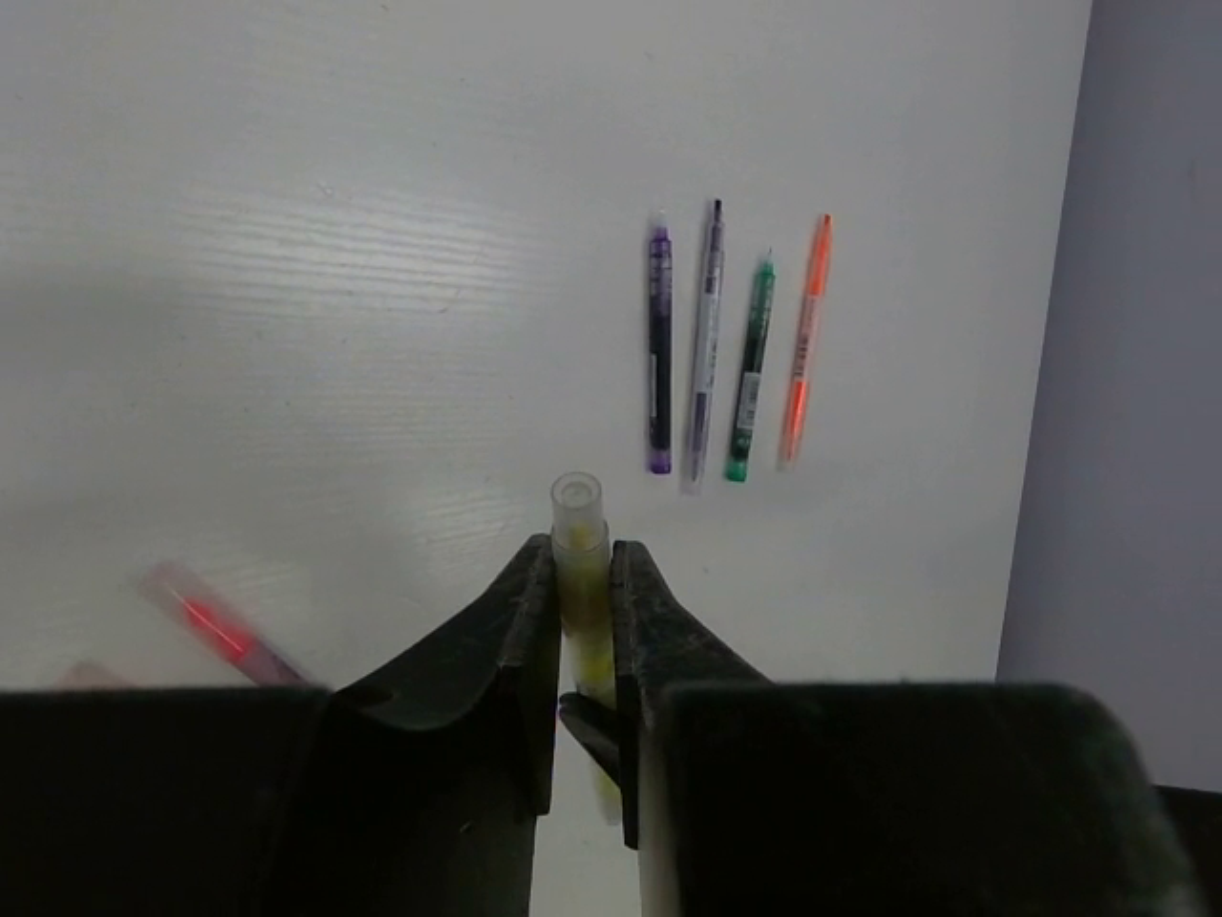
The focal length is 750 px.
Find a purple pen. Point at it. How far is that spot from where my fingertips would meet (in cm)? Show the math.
Where the fingertips would meet: pixel (587, 551), depth ≈ 14.9 cm
Purple pen: pixel (659, 356), depth ≈ 34.6 cm
Forward = object depth − fingertip depth = 34.6 − 14.9 = 19.7 cm
Right of the fingertips ≈ 2.6 cm
Down from the fingertips ≈ -6.8 cm
Distance = √(forward² + right² + down²) = √(19.7² + 2.6² + (-6.8)²) = 21.0 cm
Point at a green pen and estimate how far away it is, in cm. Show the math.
Pixel: (751, 373)
Edges: (736, 479), (768, 254)
Size in the image = √((768 − 736)² + (479 − 254)²) = 227 px
Real size ≈ 11.9 cm
Distance from the camera = focal length × real size / size in the image = 750 × 11.9 / 227 = 39.3 cm
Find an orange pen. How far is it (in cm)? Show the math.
Pixel: (804, 344)
Edges: (786, 465), (826, 215)
Size in the image = √((826 − 786)² + (465 − 215)²) = 253 px
Real size ≈ 14.1 cm
Distance from the camera = focal length × real size / size in the image = 750 × 14.1 / 253 = 41.8 cm
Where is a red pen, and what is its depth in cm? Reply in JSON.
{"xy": [214, 629], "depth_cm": 24.7}
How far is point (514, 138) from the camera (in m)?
0.287
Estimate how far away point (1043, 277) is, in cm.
60.2
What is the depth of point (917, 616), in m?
0.564
